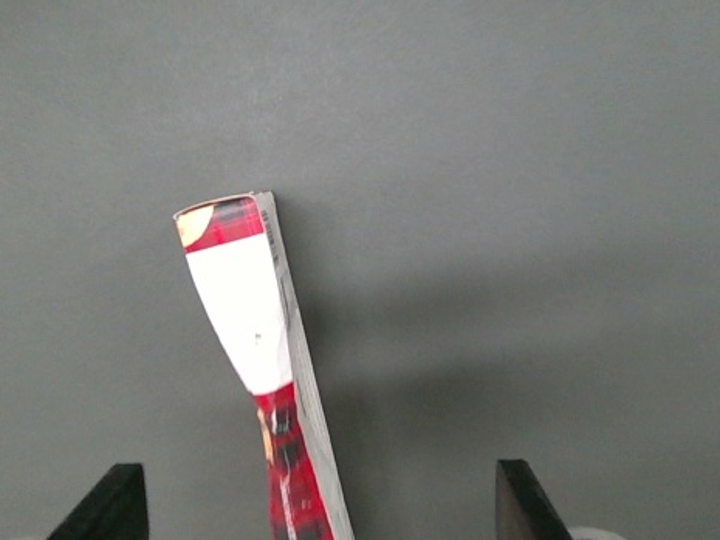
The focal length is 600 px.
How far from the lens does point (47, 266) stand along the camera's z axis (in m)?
0.38

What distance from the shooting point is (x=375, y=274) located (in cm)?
37.3

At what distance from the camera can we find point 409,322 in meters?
0.38

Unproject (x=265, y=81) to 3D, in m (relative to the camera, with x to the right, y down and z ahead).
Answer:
(-0.056, -0.112, 0.356)

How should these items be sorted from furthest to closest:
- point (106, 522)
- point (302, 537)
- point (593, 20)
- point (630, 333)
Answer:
point (630, 333) → point (593, 20) → point (302, 537) → point (106, 522)

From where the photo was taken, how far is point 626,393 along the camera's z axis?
15.06 inches

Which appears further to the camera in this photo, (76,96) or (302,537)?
(76,96)

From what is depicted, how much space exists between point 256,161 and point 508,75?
0.16 meters

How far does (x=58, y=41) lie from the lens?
35.4 cm

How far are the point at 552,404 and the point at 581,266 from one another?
9.1 cm

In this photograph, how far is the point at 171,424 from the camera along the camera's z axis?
1.288 feet

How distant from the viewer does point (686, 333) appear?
37.5cm

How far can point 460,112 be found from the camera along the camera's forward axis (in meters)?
0.36

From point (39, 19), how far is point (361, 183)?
0.699 feet

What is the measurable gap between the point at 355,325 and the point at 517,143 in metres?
0.15

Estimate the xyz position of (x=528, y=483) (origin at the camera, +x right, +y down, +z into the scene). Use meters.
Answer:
(0.037, 0.046, 0.130)

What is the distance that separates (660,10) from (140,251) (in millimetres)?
341

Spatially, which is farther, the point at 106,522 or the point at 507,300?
the point at 507,300

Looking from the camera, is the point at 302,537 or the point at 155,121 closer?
the point at 302,537

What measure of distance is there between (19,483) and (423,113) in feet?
1.18

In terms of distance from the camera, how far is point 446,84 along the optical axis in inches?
13.93

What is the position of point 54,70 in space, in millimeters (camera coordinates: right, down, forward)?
(-182, -119, 357)

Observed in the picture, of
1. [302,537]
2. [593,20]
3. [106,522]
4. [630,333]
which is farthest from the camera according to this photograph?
[630,333]
